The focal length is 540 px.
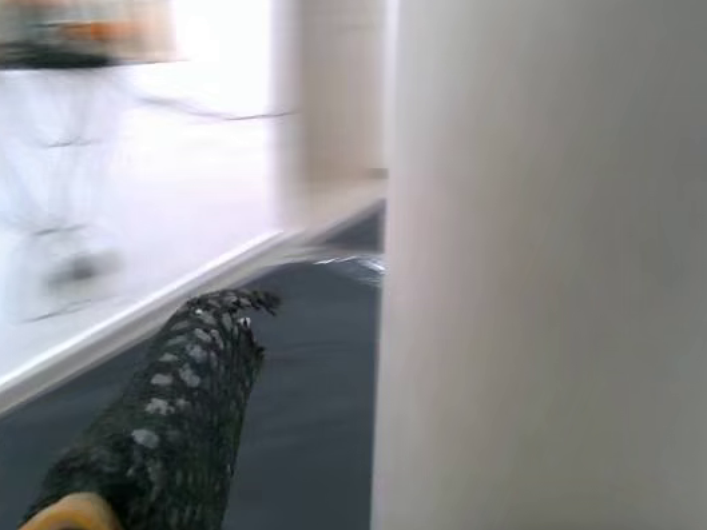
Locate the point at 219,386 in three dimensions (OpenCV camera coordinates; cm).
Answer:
(-1.8, 1.7, 7.5)

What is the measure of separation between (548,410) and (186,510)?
0.148 feet

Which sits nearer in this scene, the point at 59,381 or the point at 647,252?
the point at 647,252

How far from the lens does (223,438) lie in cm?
7.2

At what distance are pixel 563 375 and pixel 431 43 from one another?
0.035 metres

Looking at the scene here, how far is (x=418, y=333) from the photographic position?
0.061 meters

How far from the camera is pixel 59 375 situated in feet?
1.047

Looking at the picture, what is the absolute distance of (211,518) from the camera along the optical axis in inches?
2.74

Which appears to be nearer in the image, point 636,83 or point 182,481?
point 636,83

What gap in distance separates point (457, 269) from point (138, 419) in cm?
4.3

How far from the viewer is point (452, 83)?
0.051 meters

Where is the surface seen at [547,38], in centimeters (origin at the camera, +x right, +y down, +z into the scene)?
(1.6, -1.9, 4.4)

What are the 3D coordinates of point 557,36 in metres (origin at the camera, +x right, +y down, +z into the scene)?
(0.016, -0.018, 0.044)

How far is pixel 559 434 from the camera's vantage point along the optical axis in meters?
0.057

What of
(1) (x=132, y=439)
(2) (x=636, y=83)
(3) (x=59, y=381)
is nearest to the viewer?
(2) (x=636, y=83)

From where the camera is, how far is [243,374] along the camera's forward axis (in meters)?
0.084

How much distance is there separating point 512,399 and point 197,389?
3.9 centimetres

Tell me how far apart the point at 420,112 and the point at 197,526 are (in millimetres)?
57

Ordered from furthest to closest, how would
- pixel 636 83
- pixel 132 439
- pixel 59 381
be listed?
1. pixel 59 381
2. pixel 132 439
3. pixel 636 83

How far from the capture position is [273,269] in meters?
0.481

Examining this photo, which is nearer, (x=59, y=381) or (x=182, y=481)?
(x=182, y=481)

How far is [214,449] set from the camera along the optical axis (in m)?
0.070
